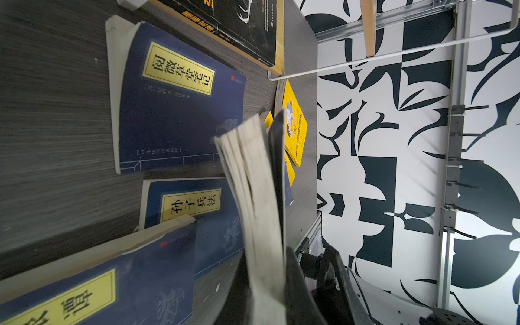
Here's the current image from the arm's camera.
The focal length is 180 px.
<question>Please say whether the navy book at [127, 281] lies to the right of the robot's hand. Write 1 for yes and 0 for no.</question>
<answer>0</answer>
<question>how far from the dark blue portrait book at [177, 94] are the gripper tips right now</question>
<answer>Roughly 0.188 meters.</answer>
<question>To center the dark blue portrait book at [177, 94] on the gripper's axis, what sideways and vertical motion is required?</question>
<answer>Move 0.098 meters left and 0.054 meters up.</answer>
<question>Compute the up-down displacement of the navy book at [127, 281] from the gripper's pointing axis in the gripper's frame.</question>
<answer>0.081 meters down relative to the gripper axis.</answer>
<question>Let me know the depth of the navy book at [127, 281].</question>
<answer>0.164 meters or so.</answer>
